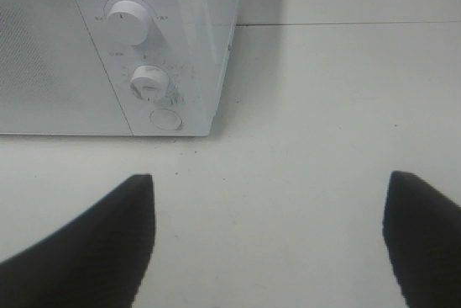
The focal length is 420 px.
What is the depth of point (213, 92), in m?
0.50
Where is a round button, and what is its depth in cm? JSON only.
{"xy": [129, 21], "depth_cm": 36.4}
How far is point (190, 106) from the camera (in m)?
0.46
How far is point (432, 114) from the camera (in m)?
0.52
